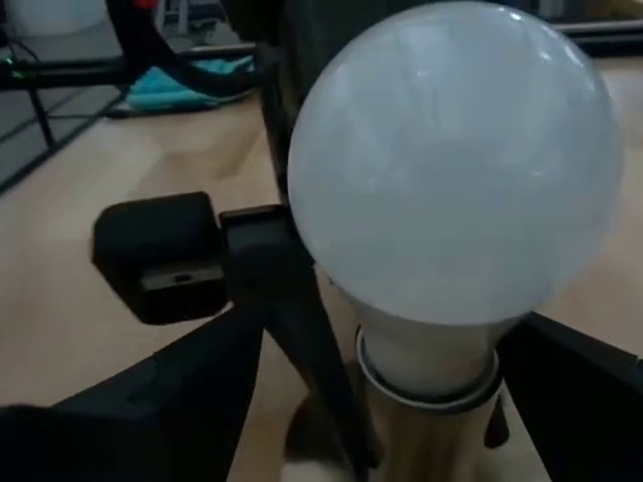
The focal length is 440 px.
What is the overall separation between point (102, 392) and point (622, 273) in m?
0.263

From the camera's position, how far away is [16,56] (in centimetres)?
66.6

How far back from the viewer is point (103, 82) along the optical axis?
62.4cm

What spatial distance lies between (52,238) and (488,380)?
32.6 centimetres

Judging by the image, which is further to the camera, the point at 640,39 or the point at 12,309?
the point at 640,39

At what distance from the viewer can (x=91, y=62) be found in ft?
2.116

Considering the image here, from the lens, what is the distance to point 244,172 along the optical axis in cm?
37.7

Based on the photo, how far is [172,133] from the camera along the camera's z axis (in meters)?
0.462

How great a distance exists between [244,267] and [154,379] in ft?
0.254

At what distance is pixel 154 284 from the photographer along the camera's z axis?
156 mm

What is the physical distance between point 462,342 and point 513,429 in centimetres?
12.4

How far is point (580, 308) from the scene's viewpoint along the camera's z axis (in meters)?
0.219

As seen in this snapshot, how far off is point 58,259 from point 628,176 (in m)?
0.413

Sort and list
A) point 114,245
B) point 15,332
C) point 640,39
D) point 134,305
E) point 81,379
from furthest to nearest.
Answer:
point 640,39 > point 15,332 > point 81,379 > point 134,305 > point 114,245

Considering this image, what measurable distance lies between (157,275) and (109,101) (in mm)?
507

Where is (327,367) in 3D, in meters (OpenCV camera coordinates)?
(0.002, 0.039, 0.134)

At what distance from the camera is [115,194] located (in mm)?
366

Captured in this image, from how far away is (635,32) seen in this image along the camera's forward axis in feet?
1.732

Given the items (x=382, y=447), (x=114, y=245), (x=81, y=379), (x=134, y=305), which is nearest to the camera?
(x=382, y=447)

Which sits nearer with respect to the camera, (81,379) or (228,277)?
(228,277)

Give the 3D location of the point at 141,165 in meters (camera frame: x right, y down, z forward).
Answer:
(-0.166, -0.070, 0.407)

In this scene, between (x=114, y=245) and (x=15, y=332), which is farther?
(x=15, y=332)

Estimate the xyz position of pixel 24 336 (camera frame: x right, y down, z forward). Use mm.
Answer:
(-164, 53, 244)
